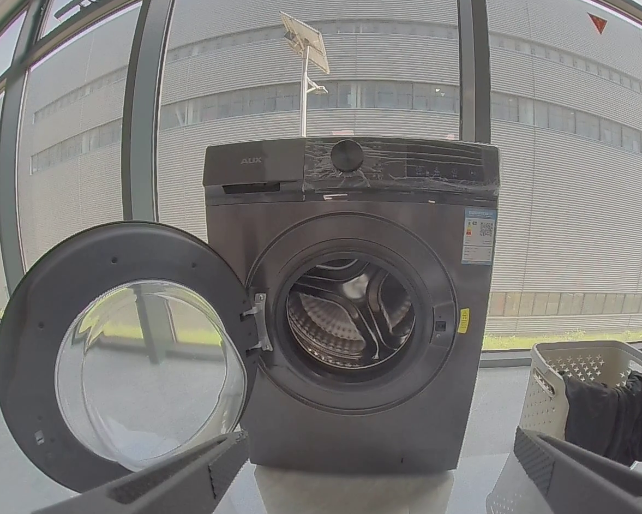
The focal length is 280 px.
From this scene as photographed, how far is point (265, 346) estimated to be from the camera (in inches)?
23.81

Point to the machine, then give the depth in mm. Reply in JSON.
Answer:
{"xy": [355, 311], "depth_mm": 606}

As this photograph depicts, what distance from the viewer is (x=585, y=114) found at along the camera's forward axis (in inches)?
35.24

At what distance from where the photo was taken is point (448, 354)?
21.21 inches

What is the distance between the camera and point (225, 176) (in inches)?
21.81

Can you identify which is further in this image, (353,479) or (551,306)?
(551,306)

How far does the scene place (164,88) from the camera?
1268mm

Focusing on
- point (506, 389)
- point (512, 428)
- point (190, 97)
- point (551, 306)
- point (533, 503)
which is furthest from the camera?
point (190, 97)

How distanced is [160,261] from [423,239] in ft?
1.468

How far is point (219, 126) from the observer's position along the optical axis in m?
1.243

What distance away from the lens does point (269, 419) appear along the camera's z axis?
63.9cm

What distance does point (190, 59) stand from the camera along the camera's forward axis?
4.018 feet

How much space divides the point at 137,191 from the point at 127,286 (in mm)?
1094

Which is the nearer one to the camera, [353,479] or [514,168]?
[353,479]

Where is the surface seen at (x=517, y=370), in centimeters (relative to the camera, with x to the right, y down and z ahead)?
(90.9, 52.2, 104.7)

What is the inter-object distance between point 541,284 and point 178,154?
6.009 ft

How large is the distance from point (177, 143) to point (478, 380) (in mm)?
1764

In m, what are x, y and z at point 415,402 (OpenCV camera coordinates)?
(0.208, 0.332, 0.568)
